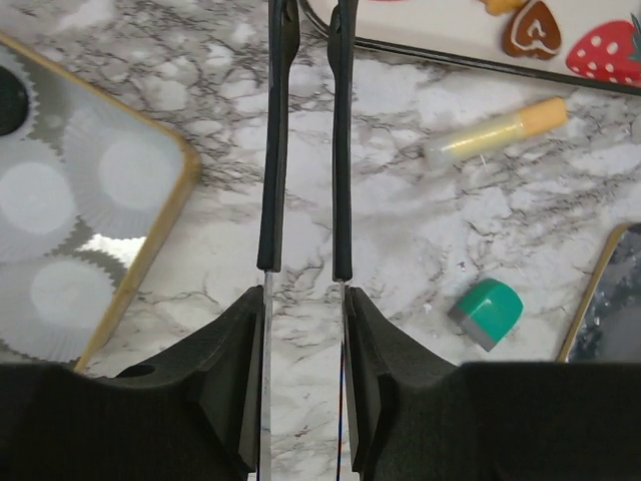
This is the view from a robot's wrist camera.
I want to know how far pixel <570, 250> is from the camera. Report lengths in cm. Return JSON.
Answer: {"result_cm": 35.0}
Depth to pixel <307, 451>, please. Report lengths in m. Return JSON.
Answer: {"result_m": 0.343}
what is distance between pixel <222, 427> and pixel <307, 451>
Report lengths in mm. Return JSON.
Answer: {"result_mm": 296}
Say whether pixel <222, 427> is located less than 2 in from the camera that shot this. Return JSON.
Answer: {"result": false}
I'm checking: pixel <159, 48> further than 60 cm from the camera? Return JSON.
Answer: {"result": false}
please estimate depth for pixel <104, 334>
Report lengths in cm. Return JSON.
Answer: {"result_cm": 26.7}
